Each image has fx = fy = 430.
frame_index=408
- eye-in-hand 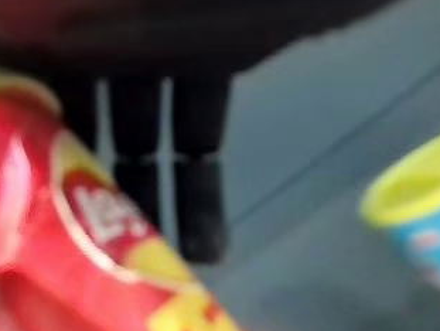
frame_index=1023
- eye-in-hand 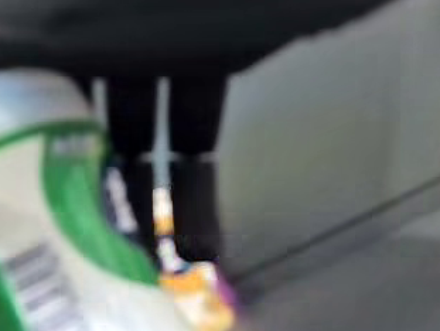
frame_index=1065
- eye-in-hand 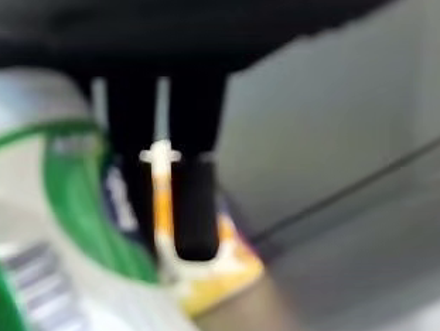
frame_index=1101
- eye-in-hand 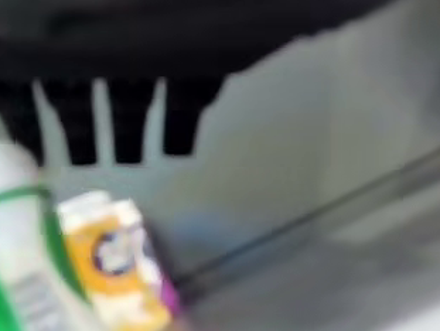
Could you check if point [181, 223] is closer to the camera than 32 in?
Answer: yes
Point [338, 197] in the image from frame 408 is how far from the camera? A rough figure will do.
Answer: About 16 in.
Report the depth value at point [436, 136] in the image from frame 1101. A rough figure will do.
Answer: It's about 13 in away.
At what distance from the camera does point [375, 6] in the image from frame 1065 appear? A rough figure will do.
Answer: 3 in, roughly.
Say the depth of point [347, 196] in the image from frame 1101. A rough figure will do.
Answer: It's about 13 in away.
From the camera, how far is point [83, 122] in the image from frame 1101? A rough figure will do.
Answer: I'd estimate 4 in.
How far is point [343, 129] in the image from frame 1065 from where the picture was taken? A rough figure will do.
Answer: Depth: 12 in.
